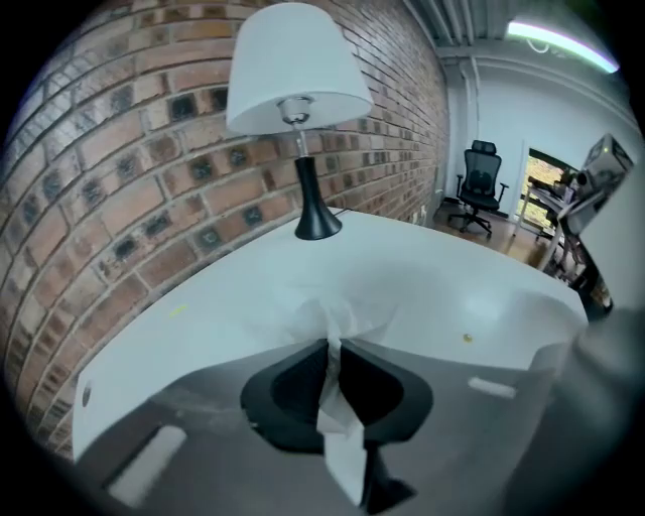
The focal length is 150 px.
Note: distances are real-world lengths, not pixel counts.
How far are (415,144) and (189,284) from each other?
1.244 metres

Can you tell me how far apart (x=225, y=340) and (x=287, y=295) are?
8.7cm

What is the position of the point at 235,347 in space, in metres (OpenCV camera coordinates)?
(-0.092, 0.085, 0.130)

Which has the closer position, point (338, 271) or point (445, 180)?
point (338, 271)

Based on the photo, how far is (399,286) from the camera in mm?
163

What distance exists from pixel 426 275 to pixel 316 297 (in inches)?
5.36

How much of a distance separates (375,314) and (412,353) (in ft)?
0.166

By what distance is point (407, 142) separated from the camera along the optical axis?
66.1cm

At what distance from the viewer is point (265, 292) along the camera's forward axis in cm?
18.6

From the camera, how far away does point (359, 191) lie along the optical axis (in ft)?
1.689

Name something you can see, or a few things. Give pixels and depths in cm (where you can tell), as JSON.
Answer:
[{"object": "white counter", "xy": [454, 293], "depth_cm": 14.0}, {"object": "lamp", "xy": [297, 102]}, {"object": "white tissue", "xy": [338, 313], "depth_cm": 14.5}, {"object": "office chair", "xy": [483, 186]}]

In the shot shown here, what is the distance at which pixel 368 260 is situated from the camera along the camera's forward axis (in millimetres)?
207

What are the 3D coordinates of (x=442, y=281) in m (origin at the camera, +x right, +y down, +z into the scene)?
(0.139, 0.022, 0.156)

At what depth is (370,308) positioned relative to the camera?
0.148 meters

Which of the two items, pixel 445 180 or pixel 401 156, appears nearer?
pixel 401 156

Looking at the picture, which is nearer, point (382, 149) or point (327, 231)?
point (327, 231)

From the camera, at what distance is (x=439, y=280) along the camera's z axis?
159 millimetres

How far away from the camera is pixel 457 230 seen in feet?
5.223
